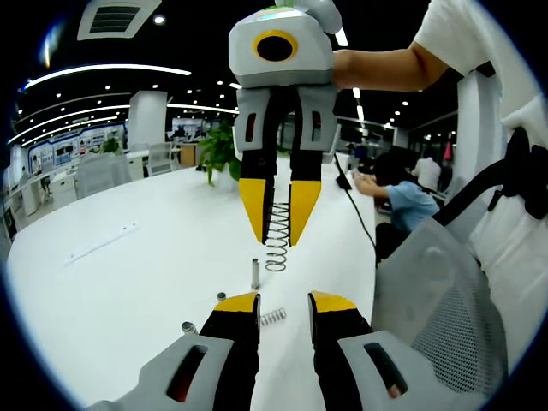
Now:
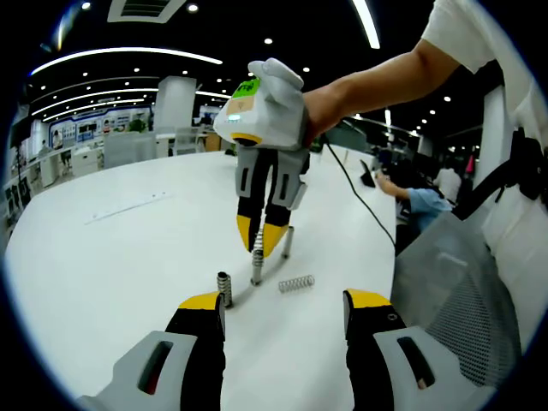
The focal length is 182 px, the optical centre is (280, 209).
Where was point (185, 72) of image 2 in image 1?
[155, 86]
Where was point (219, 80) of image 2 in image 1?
[189, 92]
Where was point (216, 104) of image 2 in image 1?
[188, 116]
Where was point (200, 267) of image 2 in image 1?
[174, 307]
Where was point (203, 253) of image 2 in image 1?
[175, 291]
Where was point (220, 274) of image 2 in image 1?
[185, 324]
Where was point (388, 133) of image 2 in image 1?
[362, 128]
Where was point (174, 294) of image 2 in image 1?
[153, 338]
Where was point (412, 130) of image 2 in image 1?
[386, 123]
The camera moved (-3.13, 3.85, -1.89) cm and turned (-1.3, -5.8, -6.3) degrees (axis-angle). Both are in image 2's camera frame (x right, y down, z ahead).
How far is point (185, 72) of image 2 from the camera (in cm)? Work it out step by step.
Same point in image 1: (155, 86)
Lens distortion: too large to triangulate
Depth by eye ≈ 375.1 cm
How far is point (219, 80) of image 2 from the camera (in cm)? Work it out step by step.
Same point in image 1: (189, 92)
Lens distortion: too large to triangulate
Depth by eye ≈ 474.9 cm
